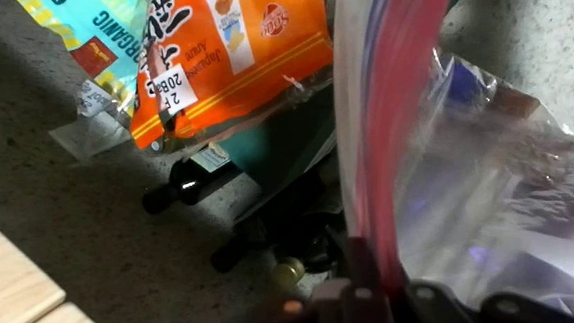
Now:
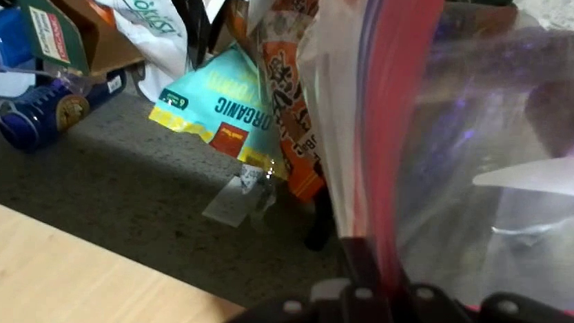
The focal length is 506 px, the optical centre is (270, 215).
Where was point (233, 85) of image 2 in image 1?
[123, 4]
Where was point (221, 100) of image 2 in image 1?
[103, 13]
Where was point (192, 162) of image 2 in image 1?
[66, 80]
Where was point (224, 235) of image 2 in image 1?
[61, 163]
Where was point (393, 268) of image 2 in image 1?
on the gripper
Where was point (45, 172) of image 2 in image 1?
out of view
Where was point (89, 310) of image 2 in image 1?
out of view
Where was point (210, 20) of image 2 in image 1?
out of view
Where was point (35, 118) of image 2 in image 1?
out of view
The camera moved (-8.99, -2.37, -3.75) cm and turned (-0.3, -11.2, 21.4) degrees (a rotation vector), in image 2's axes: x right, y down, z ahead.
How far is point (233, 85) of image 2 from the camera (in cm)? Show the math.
Match in image 1: (123, 4)
Lens distortion: small
Corrected for the turn = (123, 4) rotated by (0.3, 11.2, -21.4) degrees = (160, 59)
Parallax in x = 160 - 233 = -73 px
Pixels from centre = 160 - 270 = -110 px
Depth = (focal length · move right - pixels from centre · move ahead) / parallax = (506 · (-8.99) - (-110) · (-3.75)) / (-73) = (-4548.94 - 412.5) / (-73) = -4961.44 / (-73) = 68.0 cm
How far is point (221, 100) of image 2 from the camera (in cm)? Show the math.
Match in image 1: (103, 13)
Lens distortion: small
Corrected for the turn = (103, 13) rotated by (0.3, 11.2, -21.4) degrees = (147, 75)
Parallax in x = 147 - 221 = -74 px
Pixels from centre = 147 - 270 = -123 px
Depth = (focal length · move right - pixels from centre · move ahead) / parallax = (506 · (-8.99) - (-123) · (-3.75)) / (-74) = (-4548.94 - 461.25) / (-74) = -5010.19 / (-74) = 67.7 cm
